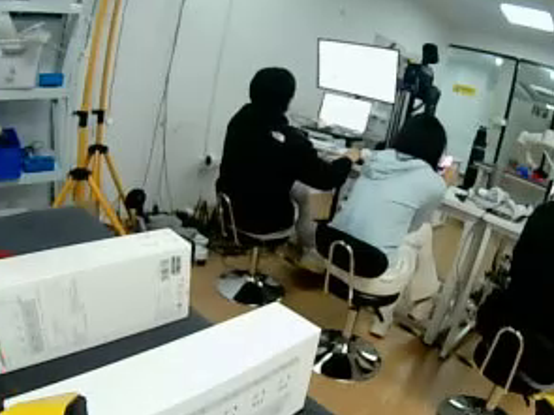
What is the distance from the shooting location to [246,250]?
263.7 cm

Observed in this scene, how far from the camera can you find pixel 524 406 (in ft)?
4.600

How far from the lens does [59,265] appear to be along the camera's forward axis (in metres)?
0.384

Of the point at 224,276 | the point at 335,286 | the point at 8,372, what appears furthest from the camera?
the point at 224,276

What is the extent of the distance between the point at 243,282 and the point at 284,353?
1.940 metres

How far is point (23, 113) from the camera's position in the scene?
1.935m

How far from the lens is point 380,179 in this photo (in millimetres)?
1412

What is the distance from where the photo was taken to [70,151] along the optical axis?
2.197 m

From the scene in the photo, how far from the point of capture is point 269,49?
3.191 meters

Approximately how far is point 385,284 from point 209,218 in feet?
5.336

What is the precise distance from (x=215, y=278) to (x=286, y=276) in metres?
0.441

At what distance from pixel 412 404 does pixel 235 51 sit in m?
2.721

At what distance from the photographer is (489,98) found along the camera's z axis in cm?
511.9

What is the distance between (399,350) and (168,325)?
5.244 ft

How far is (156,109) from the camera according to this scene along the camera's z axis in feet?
8.719

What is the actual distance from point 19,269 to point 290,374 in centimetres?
30.4

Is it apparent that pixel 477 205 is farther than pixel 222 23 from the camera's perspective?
No

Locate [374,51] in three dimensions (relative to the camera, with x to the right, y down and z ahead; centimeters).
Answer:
(58.5, -97.4, 226.9)

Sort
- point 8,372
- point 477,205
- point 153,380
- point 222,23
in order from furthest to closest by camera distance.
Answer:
point 222,23
point 477,205
point 8,372
point 153,380

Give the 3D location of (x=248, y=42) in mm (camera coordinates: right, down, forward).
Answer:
(-247, -1341, 3021)

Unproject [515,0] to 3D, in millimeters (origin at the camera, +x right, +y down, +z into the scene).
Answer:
(2494, -2297, 3282)

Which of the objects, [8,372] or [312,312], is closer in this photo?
[8,372]

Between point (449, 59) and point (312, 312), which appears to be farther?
point (449, 59)
